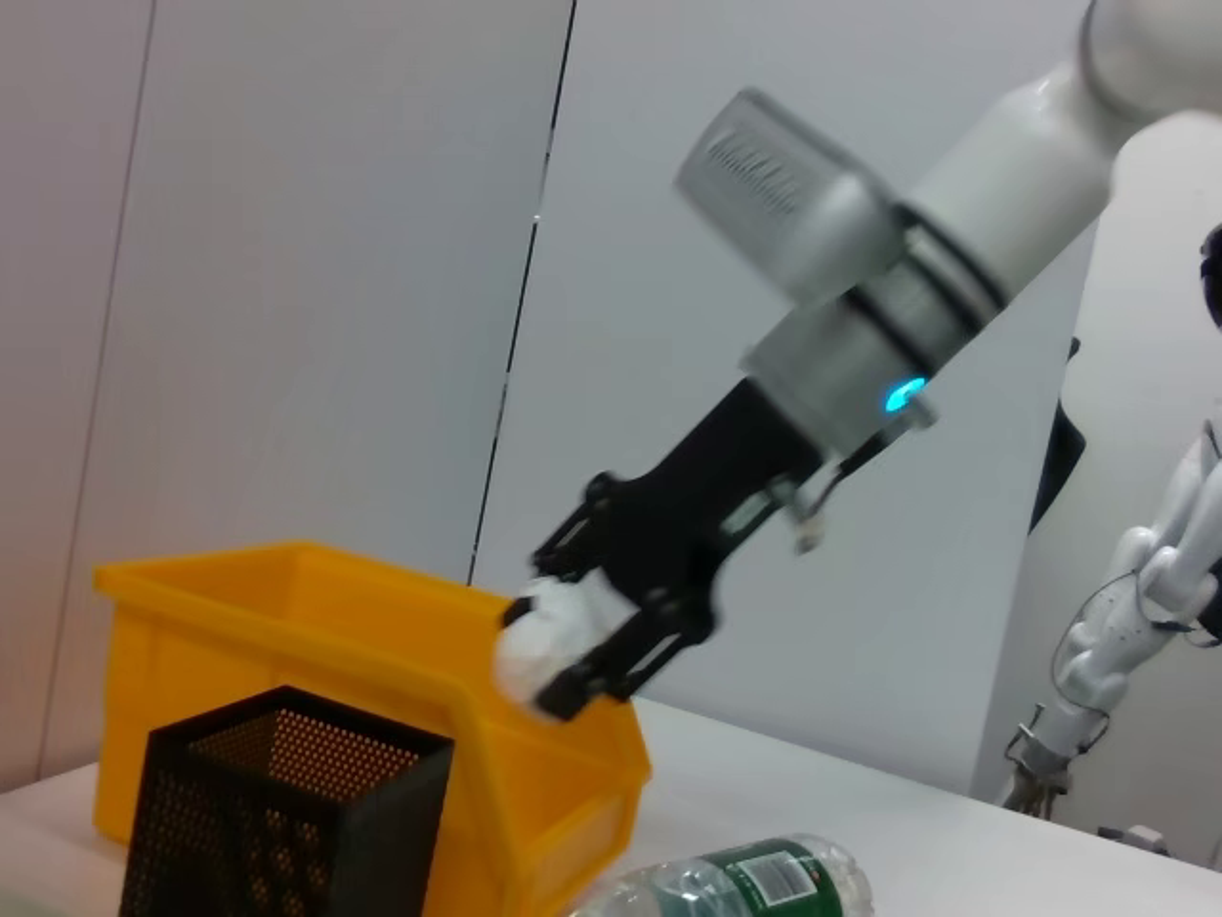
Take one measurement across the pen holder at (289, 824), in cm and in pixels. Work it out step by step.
Physical span ≈ 9.5 cm
Opposite edges: (138, 801), (443, 801)
Span in the image = 443 - 138 = 305 px
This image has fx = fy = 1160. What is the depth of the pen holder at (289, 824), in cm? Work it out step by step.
Distance = focal length × physical span / span in the image = 1160 × 9.5 / 305 = 36.1 cm
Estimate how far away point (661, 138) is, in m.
0.858
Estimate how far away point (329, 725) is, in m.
0.412
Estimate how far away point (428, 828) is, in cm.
38.9
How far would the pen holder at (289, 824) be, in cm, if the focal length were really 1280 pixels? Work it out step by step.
Distance = focal length × physical span / span in the image = 1280 × 9.5 / 305 = 39.9 cm
